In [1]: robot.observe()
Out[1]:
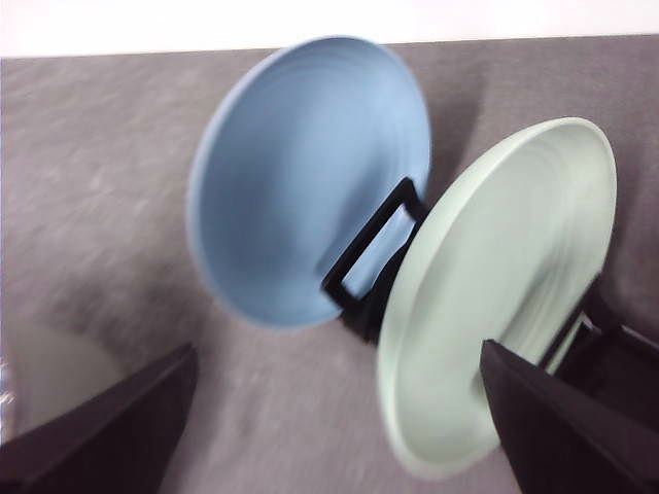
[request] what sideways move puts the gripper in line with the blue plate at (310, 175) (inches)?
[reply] left: 0.8 inches
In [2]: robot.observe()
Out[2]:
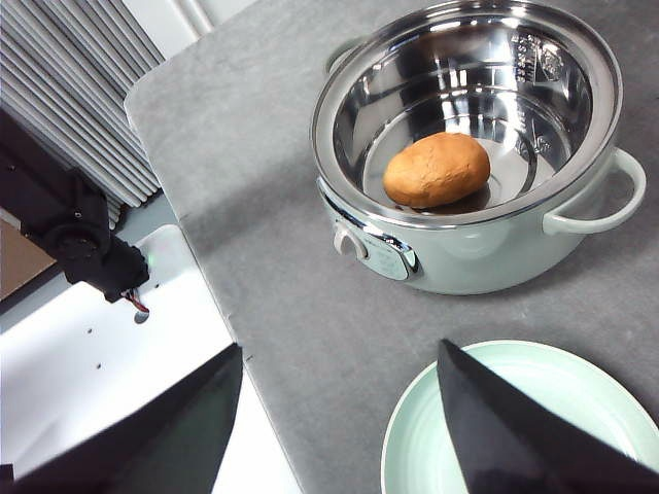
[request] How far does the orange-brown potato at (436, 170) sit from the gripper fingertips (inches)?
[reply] 11.6 inches
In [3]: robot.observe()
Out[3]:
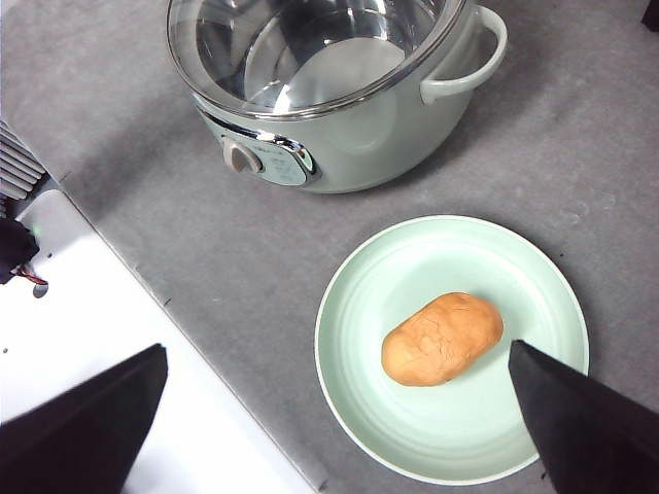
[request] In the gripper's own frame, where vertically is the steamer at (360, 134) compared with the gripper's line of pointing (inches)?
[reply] up: 1.0 inches
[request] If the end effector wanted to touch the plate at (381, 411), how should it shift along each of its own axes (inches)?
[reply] right: 1.3 inches, then down: 7.1 inches, then forward: 7.4 inches
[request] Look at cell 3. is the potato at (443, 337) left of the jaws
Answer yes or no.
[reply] no
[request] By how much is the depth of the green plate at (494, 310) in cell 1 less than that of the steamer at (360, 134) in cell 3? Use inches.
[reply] 2.0 inches
